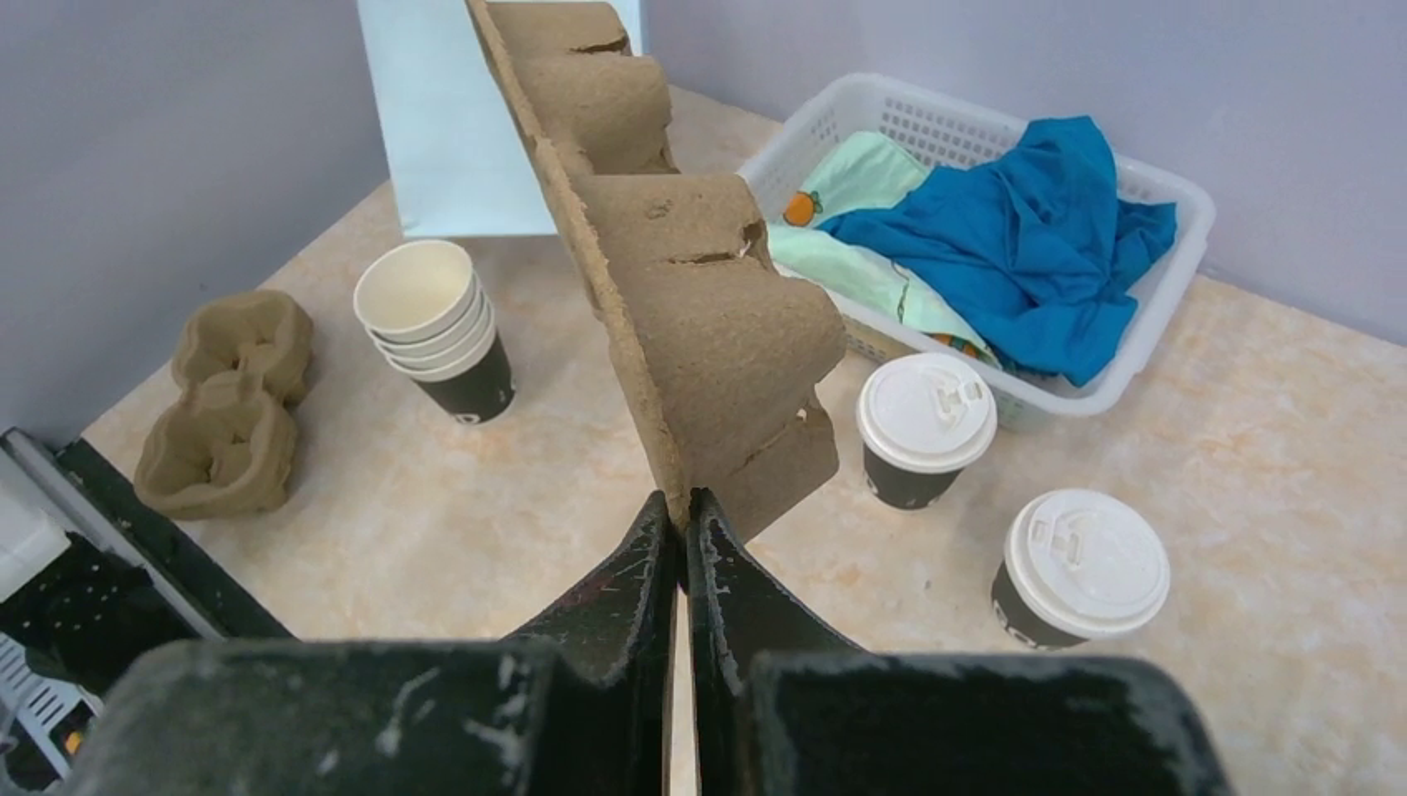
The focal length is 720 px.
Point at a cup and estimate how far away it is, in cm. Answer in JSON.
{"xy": [1082, 581], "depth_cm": 40.9}
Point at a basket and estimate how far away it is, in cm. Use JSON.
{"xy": [954, 133], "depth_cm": 66.7}
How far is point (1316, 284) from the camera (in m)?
0.61
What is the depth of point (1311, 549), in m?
0.52
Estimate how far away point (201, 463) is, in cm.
60.4
